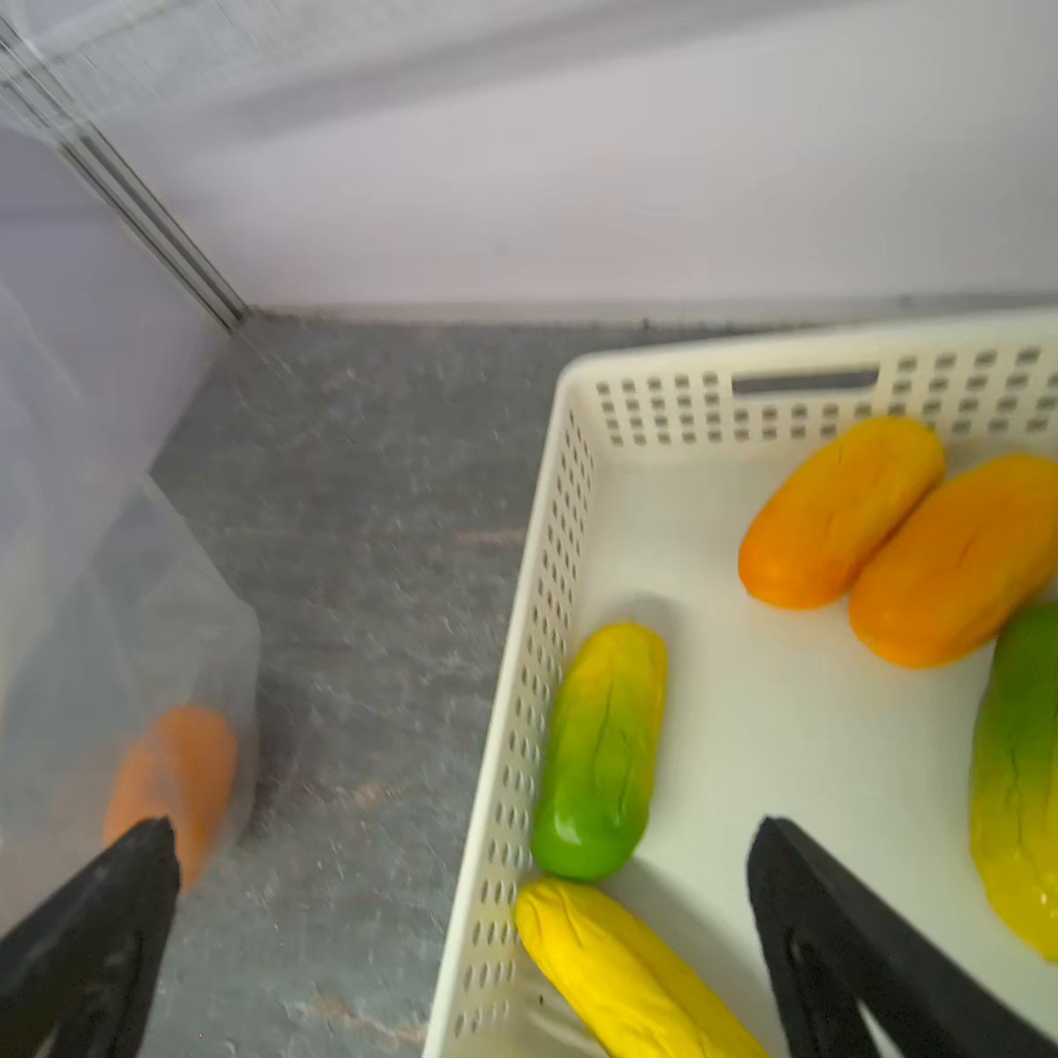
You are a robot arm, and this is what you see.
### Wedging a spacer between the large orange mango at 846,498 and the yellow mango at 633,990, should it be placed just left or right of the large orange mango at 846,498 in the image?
left

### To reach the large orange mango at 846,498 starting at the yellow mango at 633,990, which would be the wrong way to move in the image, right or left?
left

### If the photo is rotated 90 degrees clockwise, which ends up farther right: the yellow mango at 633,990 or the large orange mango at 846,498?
the large orange mango

